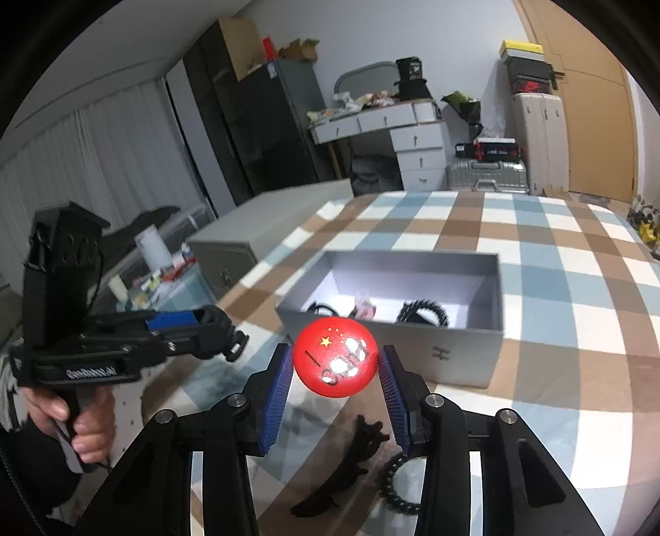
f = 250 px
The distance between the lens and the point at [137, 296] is 0.784 m.
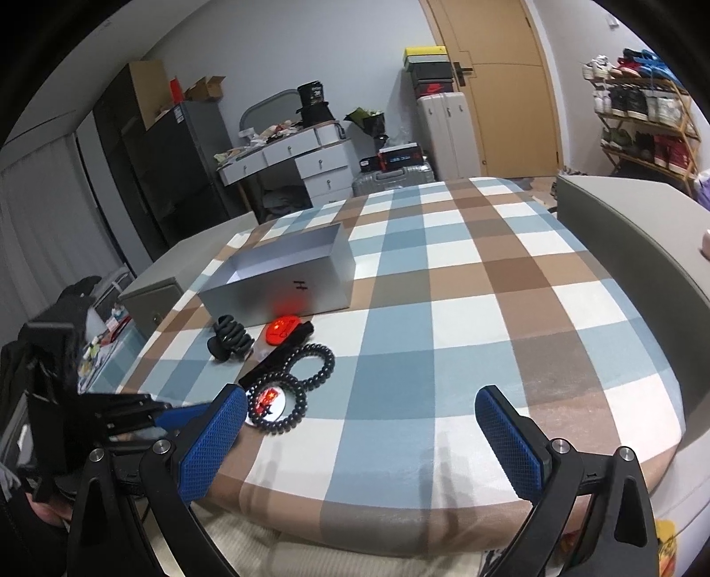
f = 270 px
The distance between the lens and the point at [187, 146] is 1.487 m.
